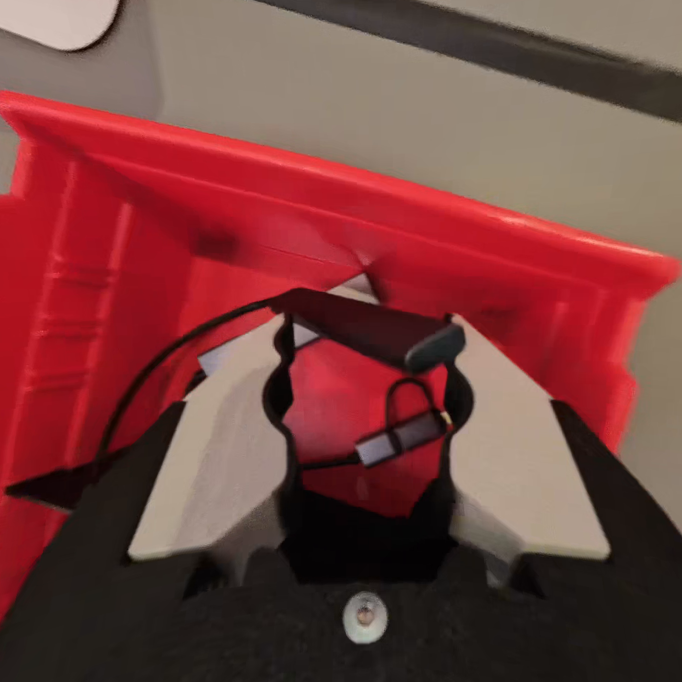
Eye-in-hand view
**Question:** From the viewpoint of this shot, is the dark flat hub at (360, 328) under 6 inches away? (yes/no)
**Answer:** Yes

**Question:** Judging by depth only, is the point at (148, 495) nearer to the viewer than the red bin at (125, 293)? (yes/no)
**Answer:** Yes

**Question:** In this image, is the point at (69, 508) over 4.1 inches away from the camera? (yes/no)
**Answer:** Yes

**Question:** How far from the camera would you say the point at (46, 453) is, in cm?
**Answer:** Roughly 17.7 centimeters

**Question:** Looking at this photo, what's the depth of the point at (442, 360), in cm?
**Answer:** Roughly 10.3 centimeters

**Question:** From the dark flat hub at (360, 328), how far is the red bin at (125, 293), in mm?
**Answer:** Roughly 132 millimeters

